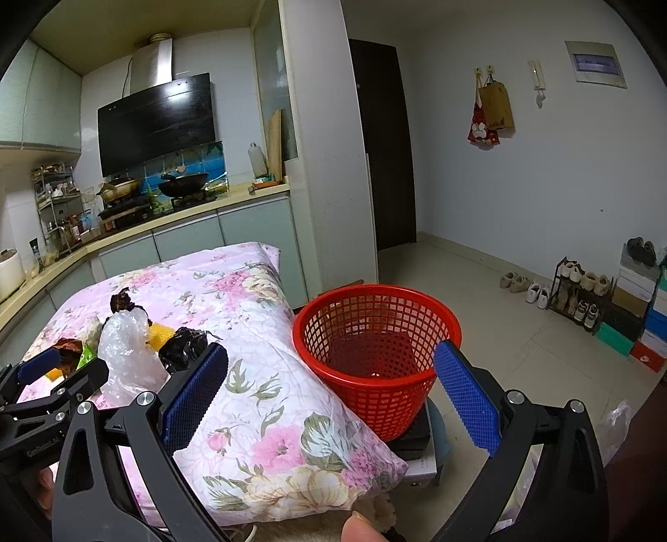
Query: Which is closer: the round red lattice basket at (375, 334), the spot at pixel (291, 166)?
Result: round red lattice basket at (375, 334)
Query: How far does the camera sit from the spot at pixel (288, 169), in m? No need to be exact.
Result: 1.18
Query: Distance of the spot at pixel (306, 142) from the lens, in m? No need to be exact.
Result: 0.96
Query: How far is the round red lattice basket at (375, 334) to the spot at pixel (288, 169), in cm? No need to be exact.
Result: 103
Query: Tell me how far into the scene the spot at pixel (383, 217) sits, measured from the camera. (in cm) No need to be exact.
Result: 228
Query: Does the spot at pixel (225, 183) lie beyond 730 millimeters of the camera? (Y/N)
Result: Y
